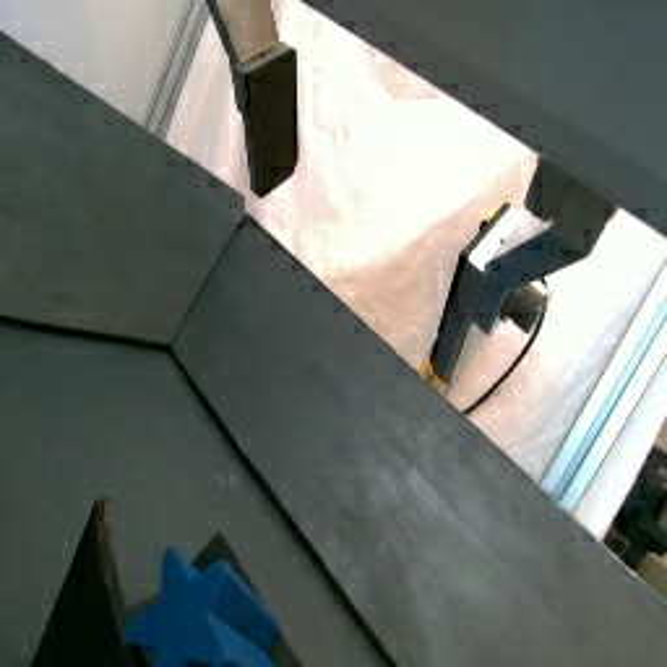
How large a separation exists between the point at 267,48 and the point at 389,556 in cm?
34.0

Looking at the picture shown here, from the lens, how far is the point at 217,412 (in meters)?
0.456

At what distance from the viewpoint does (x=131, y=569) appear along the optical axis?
264 millimetres

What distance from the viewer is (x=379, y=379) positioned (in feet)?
1.573

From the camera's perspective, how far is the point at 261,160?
0.461ft

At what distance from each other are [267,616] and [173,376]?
1.009ft

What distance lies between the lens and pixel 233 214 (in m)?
0.630

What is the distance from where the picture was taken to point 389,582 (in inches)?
14.26

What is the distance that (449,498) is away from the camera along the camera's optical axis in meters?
0.403

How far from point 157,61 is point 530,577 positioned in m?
0.990

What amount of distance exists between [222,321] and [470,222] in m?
0.348

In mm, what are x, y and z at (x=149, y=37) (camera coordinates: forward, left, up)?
(870, 379, 483)

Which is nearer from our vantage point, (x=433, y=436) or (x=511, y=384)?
(x=433, y=436)

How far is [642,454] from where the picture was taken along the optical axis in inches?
17.61

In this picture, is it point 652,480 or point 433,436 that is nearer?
point 433,436

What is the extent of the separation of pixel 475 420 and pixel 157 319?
417 mm

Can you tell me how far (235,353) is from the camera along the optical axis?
500 mm

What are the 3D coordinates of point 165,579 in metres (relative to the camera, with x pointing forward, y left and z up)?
(0.166, 0.066, -0.075)

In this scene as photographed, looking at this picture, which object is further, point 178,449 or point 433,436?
point 433,436

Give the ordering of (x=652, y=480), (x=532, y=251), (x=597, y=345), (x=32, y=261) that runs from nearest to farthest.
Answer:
(x=532, y=251) → (x=32, y=261) → (x=597, y=345) → (x=652, y=480)

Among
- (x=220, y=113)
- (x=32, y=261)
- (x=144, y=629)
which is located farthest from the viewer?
(x=220, y=113)

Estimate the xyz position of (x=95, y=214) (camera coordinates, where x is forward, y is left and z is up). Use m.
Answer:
(0.439, 0.250, 0.099)

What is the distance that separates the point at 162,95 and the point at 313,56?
0.370 meters
